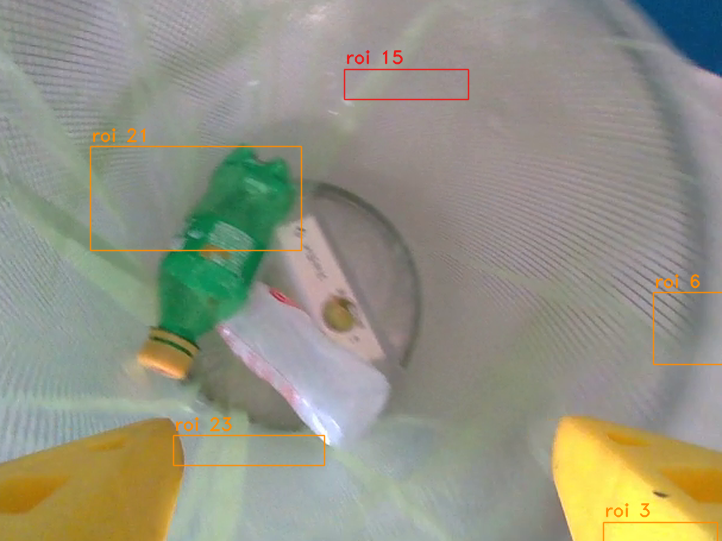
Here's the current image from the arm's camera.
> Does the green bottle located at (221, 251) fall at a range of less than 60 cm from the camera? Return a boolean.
True
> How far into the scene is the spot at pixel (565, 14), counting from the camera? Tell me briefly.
That's 18.0 cm.
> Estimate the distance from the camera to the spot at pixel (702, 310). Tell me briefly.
Looks like 15.2 cm.
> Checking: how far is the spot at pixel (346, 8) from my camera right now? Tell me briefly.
About 21.4 cm.
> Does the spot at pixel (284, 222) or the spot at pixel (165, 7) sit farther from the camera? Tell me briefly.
The farther one is the spot at pixel (284, 222).
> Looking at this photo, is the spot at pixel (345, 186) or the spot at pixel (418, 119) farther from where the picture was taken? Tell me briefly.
I think the spot at pixel (345, 186).
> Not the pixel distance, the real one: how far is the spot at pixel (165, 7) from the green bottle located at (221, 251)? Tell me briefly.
Roughly 13.7 cm.
